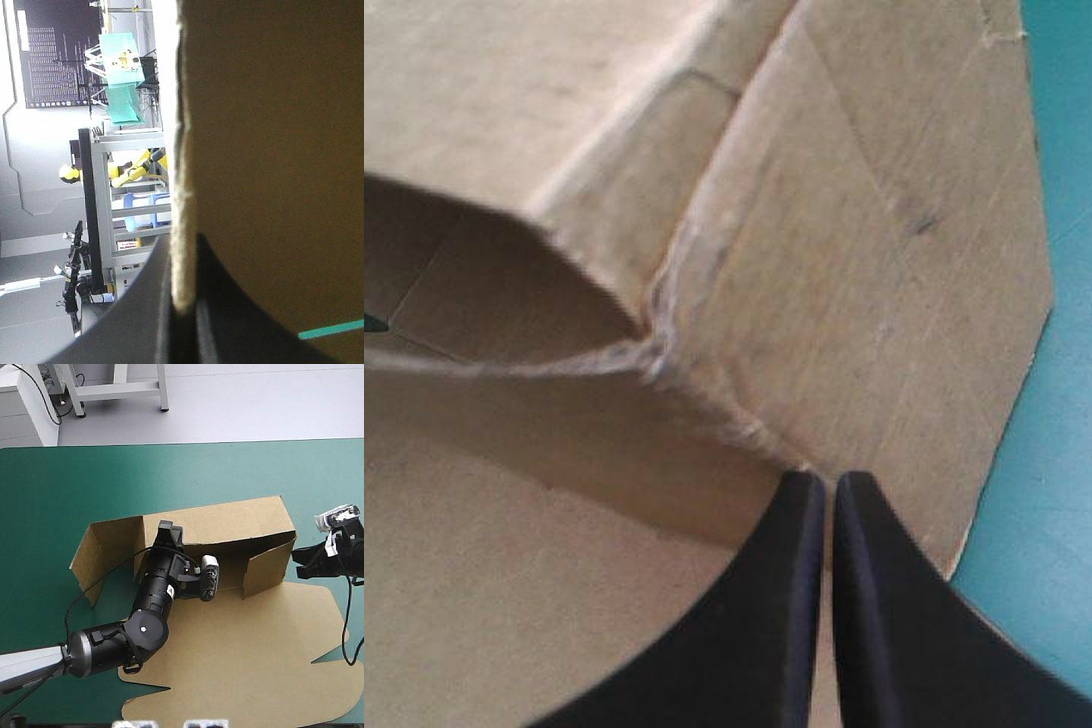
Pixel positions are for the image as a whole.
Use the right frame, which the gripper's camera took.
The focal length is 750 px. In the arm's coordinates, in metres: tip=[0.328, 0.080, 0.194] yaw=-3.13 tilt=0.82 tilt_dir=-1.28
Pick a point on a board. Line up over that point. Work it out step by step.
Board: pixel (836, 273)
Where the gripper would land: (930, 592)
Offset right in the picture ≈ 0.005 m (measured parallel to the ground, though from here the point appears left of the landing spot)
Offset up in the picture ≈ 0.036 m
Picture right, in the arm's axes = (cos(yaw), sin(yaw)) = (cos(-3.13), sin(-3.13)) = (-1.000, -0.012)
Picture up, in the arm's axes = (-sin(yaw), cos(yaw)) = (0.012, -1.000)
Move = offset right × picture right + offset up × picture up = 0.005 × (-1.000, -0.012) + 0.036 × (0.012, -1.000) = (-0.005, -0.036) m
New position = tip + move = (0.328, 0.080) + (-0.005, -0.036) = (0.323, 0.044) m
Length of the move = √((-0.005)² + (-0.036)²) = 0.036 m
Already lined up (within 0.02 m)? 0.036 ≥ 0.02, so no
